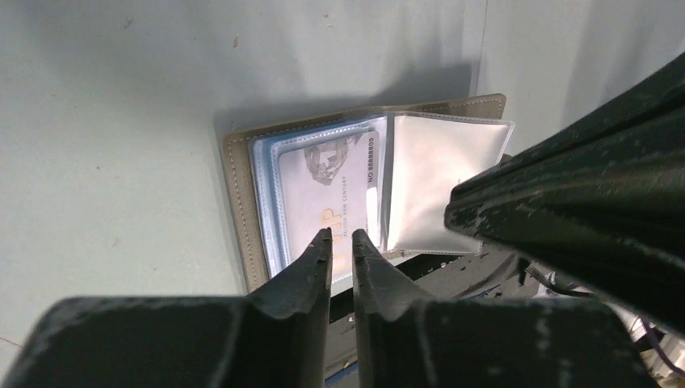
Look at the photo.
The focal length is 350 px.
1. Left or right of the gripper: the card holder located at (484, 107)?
right
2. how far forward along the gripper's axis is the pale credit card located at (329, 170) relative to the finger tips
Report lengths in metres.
0.036
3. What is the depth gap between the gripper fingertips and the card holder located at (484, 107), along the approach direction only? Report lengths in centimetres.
9.4
